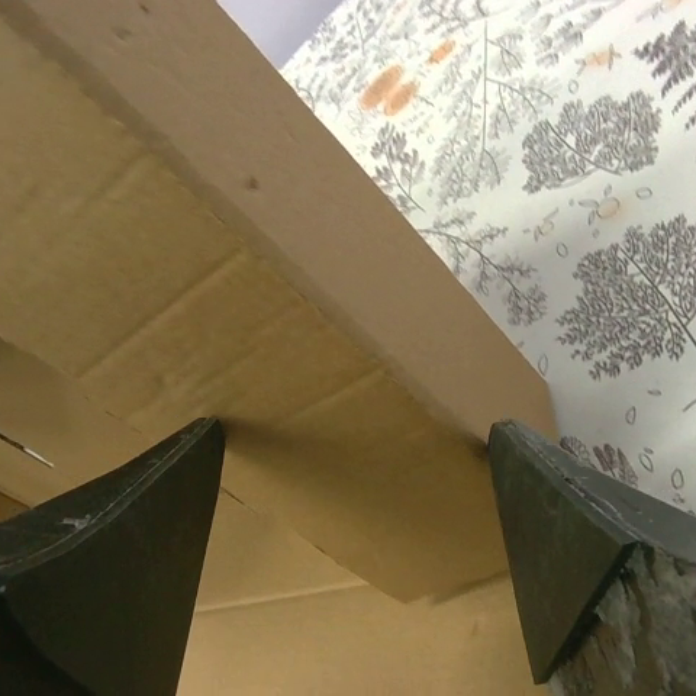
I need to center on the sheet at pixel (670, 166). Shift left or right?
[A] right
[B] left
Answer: [A] right
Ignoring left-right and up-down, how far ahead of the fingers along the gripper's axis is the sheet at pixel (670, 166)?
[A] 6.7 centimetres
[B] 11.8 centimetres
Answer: [B] 11.8 centimetres
